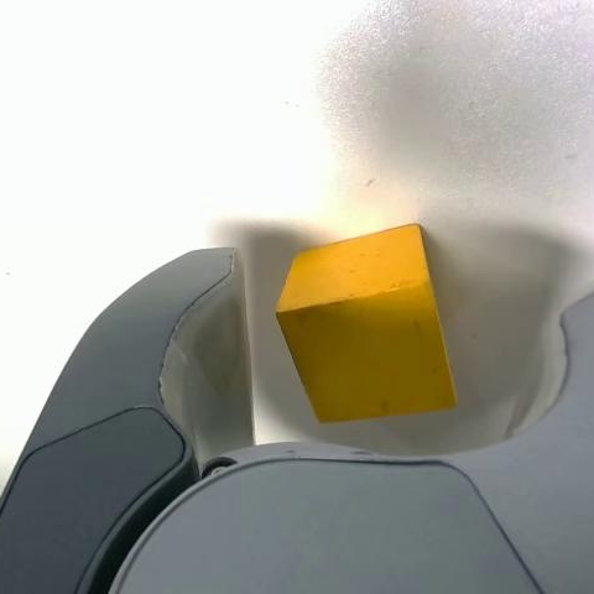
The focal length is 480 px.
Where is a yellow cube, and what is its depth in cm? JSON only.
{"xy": [358, 318], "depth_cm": 12.3}
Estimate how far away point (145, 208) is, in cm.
16.9
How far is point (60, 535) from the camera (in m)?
0.060
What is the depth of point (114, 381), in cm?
8.1
